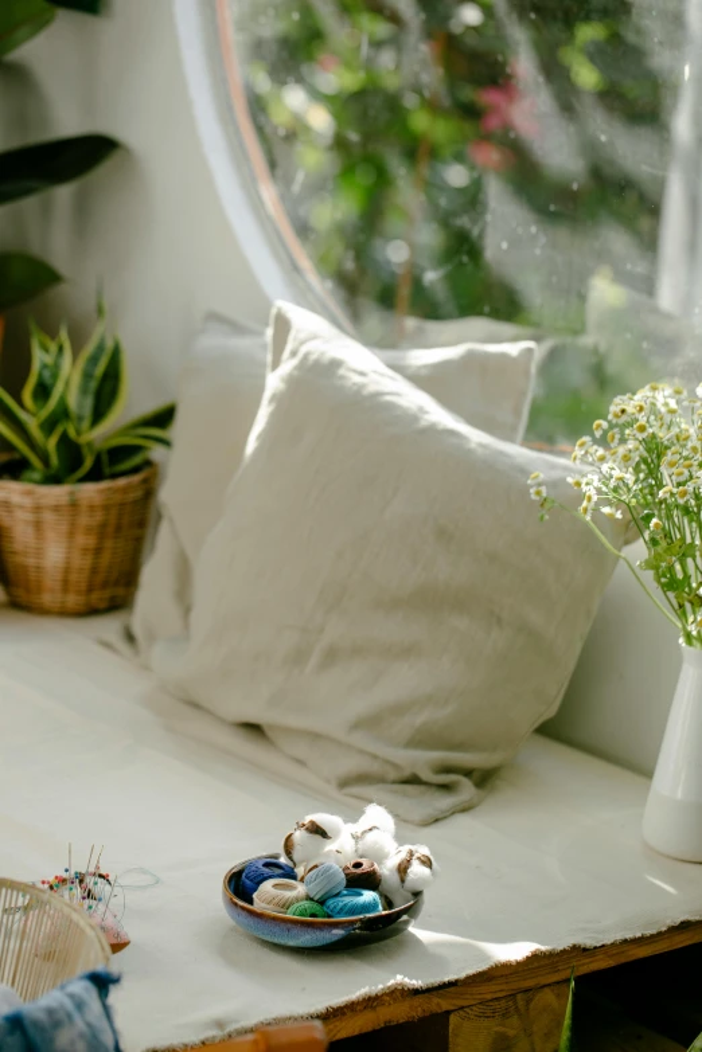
How far is the linen pillow @ (x=383, y=585) from where the picture was taken? Answer in a sentence. From the viewpoint of this photo, the linen pillow @ (x=383, y=585) is 6.8 feet away.
Say the depth of the blue glazed bowl @ (x=314, y=927). Answer in a sentence. The distance between the camera and the blue glazed bowl @ (x=314, y=927) comes out to 5.5 feet.
Give me the depth of the green leaf @ (x=88, y=379). Tell me briefly. The green leaf @ (x=88, y=379) is at a depth of 9.1 feet.
